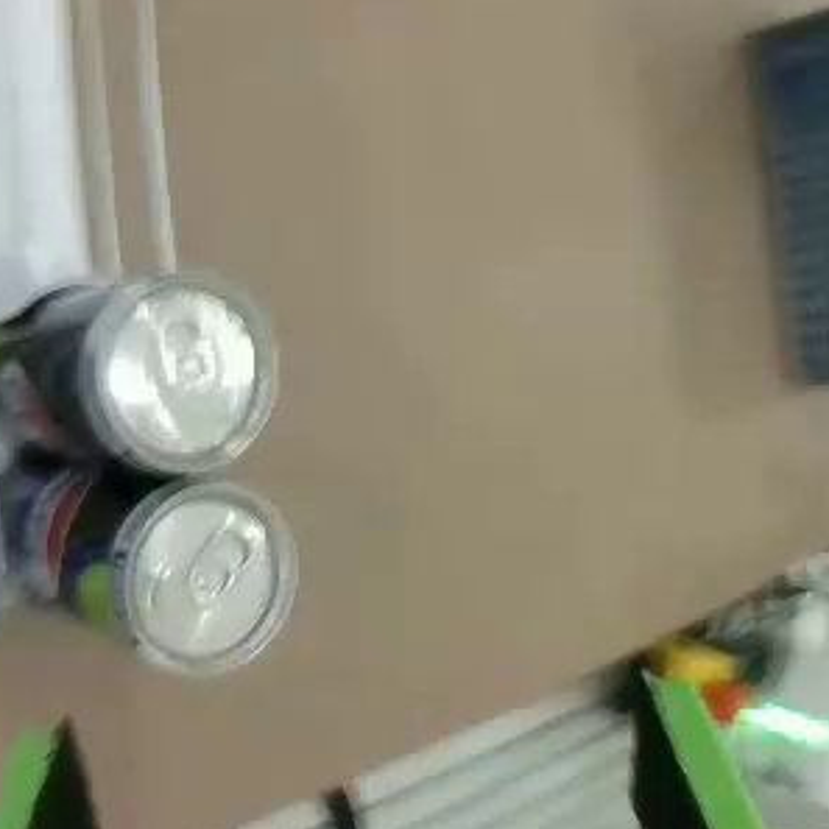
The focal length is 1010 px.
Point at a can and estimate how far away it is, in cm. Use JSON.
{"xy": [152, 375], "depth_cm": 26.3}
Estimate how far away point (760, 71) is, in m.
0.693
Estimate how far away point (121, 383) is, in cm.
25.8
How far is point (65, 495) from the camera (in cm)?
31.1
